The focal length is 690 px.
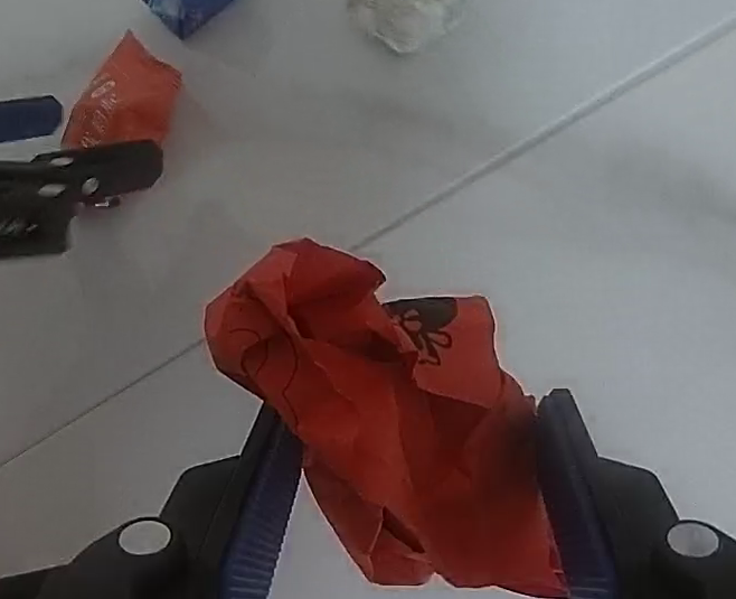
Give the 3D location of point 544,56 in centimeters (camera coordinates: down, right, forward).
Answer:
(-8.8, 6.4, 23.5)

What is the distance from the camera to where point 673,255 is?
0.199 meters

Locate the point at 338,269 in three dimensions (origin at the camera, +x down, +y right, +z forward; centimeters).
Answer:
(-0.5, -0.5, 12.1)

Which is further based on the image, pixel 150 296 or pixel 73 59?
pixel 73 59

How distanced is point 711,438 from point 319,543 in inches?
4.90

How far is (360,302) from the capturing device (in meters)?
0.120

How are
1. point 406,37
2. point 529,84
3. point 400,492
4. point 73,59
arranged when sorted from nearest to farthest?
point 400,492
point 529,84
point 406,37
point 73,59

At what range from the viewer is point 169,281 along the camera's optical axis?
0.865 feet

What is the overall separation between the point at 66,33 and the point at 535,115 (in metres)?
0.274

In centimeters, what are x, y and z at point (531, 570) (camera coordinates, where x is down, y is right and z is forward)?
(4.9, 2.9, 11.6)

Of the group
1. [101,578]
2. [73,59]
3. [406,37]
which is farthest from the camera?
[73,59]

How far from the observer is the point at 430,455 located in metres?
0.114

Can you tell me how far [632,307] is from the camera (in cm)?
19.9

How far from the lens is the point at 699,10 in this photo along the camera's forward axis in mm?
218

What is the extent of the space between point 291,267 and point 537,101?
5.82 inches

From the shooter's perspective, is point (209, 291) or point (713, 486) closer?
point (713, 486)

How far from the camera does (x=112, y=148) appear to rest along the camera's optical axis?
23.8 centimetres

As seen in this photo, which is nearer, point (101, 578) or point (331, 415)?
point (101, 578)

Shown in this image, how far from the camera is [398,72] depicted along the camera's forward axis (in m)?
0.255

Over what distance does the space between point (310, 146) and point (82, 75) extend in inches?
6.17

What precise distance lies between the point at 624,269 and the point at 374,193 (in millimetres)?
91

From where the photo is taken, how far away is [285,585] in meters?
0.212

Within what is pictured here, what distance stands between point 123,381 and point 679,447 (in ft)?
0.655
